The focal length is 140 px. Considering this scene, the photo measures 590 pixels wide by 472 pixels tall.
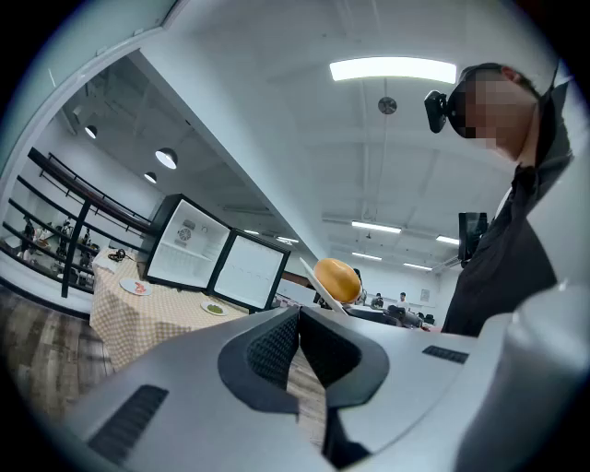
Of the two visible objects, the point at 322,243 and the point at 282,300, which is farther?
the point at 322,243

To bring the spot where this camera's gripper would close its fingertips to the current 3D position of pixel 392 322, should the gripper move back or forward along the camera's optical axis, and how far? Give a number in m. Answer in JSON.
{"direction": "forward", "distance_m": 0.104}

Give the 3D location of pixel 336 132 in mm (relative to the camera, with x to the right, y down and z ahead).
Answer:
(762, -2031, 2280)

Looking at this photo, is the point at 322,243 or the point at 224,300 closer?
the point at 224,300

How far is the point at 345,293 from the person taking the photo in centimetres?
24.2

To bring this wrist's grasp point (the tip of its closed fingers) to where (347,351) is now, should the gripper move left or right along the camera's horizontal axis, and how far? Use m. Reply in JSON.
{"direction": "right", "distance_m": 0.018}

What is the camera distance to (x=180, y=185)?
3852 millimetres

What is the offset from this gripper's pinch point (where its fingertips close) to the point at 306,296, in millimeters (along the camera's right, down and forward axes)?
(146, 883, 1968)

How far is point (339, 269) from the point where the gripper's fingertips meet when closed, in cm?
15.9

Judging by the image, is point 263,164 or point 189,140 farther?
point 189,140

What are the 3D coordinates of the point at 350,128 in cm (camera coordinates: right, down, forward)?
(100.4, -201.3, 211.0)

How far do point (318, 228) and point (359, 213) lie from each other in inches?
57.68

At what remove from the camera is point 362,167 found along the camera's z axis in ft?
9.09

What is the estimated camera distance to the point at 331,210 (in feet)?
14.94

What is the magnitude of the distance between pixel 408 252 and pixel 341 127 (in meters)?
5.33

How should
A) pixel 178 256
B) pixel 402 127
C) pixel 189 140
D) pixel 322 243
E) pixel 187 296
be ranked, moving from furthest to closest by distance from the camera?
pixel 322 243
pixel 189 140
pixel 402 127
pixel 178 256
pixel 187 296

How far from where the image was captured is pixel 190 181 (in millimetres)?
4127

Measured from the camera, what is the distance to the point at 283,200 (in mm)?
2782

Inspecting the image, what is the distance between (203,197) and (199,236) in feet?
16.51

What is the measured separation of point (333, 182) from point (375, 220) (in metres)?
1.98

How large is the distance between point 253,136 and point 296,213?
194.0 centimetres

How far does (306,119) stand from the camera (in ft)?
7.25

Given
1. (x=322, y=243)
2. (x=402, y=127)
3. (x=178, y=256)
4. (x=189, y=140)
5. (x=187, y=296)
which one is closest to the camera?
(x=187, y=296)

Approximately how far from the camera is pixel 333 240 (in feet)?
20.03

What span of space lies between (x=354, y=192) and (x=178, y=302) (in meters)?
3.97

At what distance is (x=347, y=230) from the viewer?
16.430ft

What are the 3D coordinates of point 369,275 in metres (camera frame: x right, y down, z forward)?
(3.381, 1.799, 5.955)
